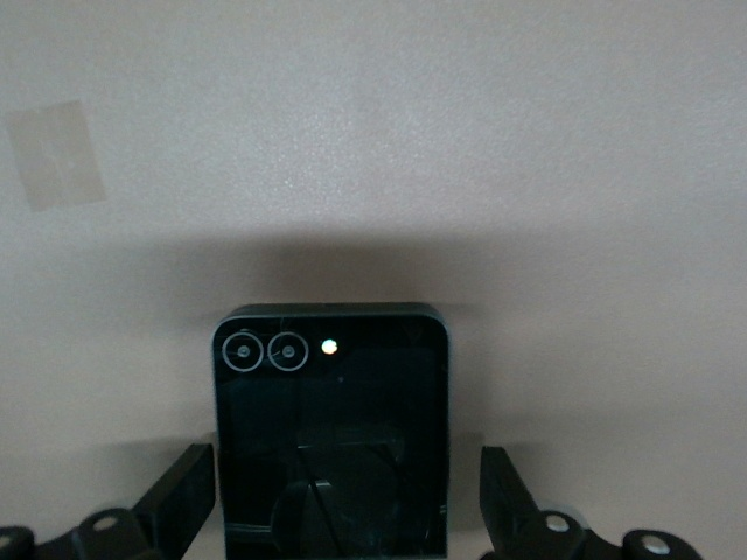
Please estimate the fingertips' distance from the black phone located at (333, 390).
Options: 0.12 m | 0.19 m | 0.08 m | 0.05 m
0.05 m
